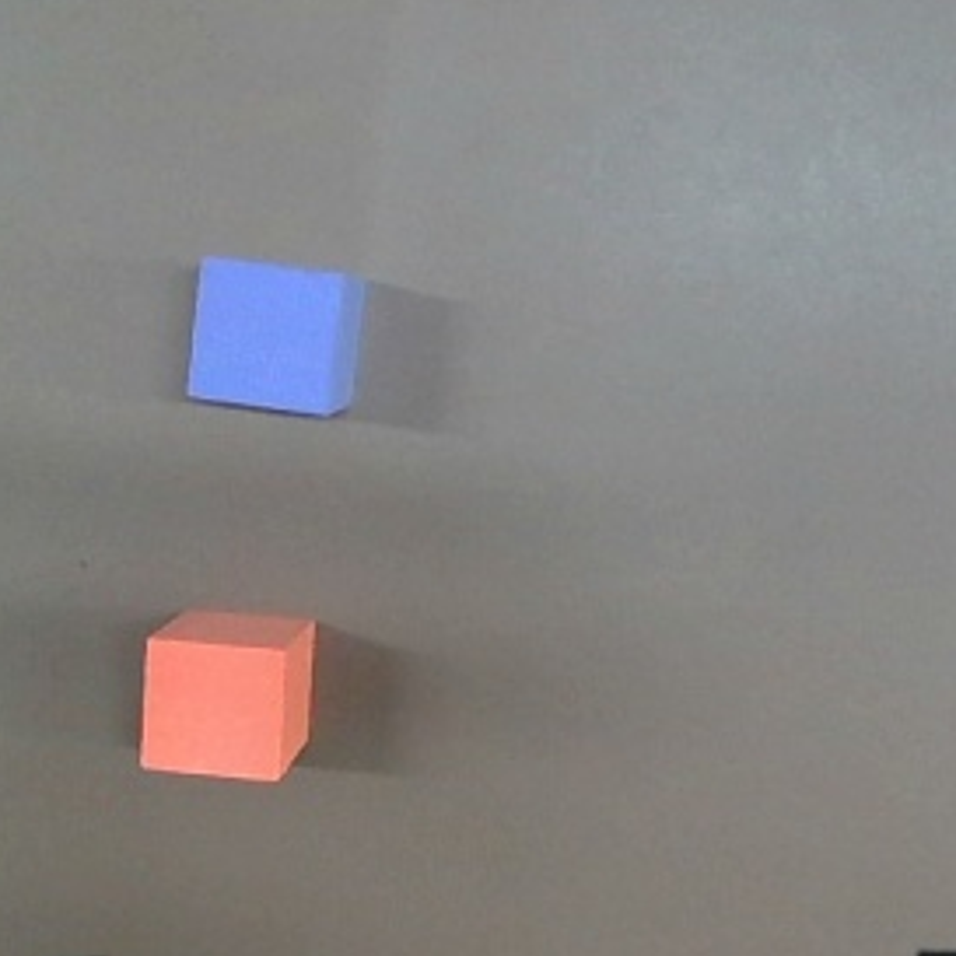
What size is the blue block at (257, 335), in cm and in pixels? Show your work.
Actual size ≈ 6.9 cm
Edge pixels: (192, 328), (356, 347)
Apparent size = √((356 − 192)² + (347 − 328)²) = 165 px
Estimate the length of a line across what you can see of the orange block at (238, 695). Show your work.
Actual size ≈ 7.2 cm
Edge pixels: (147, 688), (310, 702)
Apparent size = √((310 − 147)² + (702 − 688)²) = 164 px
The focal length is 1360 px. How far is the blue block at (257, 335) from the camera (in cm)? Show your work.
Distance = focal length × actual size ÷ apparent size = 1360 × 6.9 ÷ 165 = 56.9 cm
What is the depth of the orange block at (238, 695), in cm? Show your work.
Distance = focal length × actual size ÷ apparent size = 1360 × 7.2 ÷ 164 = 59.7 cm
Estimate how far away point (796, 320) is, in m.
0.629
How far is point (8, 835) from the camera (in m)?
0.668
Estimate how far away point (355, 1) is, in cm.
61.2
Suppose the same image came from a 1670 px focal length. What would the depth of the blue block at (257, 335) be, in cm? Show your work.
Distance = focal length × actual size ÷ apparent size = 1670 × 6.9 ÷ 165 = 69.8 cm
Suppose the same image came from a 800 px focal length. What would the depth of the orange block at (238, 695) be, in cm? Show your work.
Distance = focal length × actual size ÷ apparent size = 800 × 7.2 ÷ 164 = 35.1 cm
